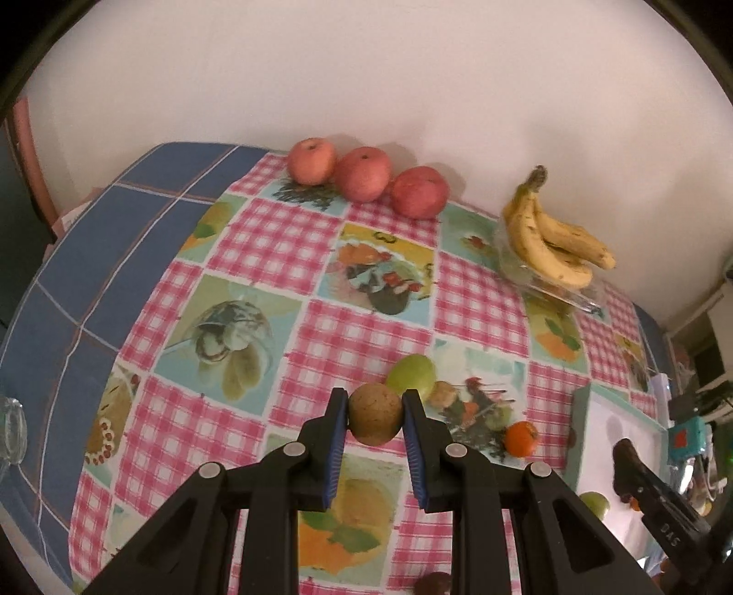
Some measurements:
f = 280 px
Depth to the point at [427, 553], please. Roughly 177 millimetres.
What's farther from the viewpoint: the point at [210, 279] or the point at [322, 140]? The point at [322, 140], it's more distant.
How far from the camera would you say the point at [202, 242] is? 275 millimetres or so.
From this vantage point, how far off is the point at [393, 94]? Maybe 302 millimetres.
What is the distance between the camera and the point at [588, 290]? The depth is 310 millimetres.
What distance is the point at [427, 237] from the camera at? About 359 millimetres from the camera.
